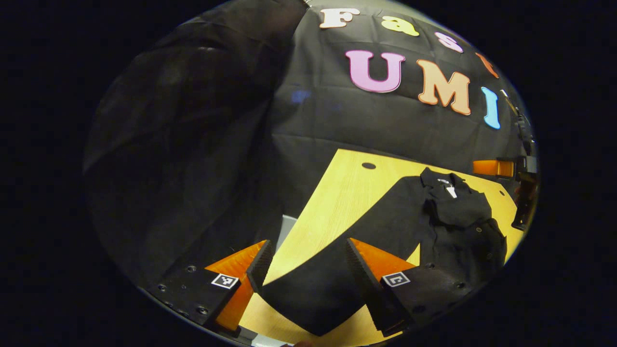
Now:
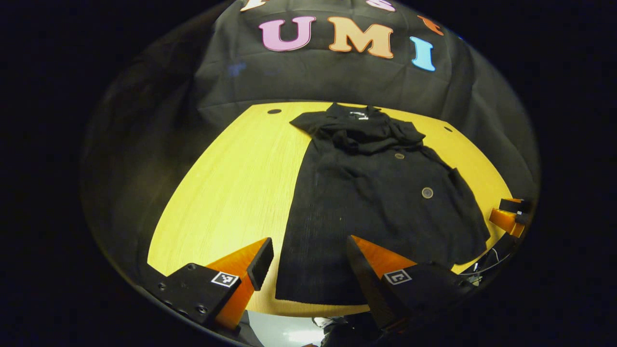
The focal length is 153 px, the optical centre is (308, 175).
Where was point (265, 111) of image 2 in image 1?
[358, 163]
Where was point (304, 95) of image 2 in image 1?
[386, 147]
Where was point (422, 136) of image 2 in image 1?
[491, 208]
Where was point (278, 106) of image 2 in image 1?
[369, 159]
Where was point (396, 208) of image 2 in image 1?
[473, 271]
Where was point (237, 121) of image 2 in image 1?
[334, 168]
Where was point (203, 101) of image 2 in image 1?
[278, 127]
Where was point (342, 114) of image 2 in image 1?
[435, 183]
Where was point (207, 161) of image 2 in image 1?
[318, 218]
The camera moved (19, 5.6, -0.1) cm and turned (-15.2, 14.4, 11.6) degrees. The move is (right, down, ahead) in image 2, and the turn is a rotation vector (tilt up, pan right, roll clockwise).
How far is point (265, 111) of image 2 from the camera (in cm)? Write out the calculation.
Same point in image 1: (358, 163)
Lens distortion: too large to triangulate
Depth by eye: about 52.3 cm
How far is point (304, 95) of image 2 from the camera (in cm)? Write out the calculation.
Same point in image 1: (386, 147)
Lens distortion: too large to triangulate
Depth by eye: about 70.1 cm
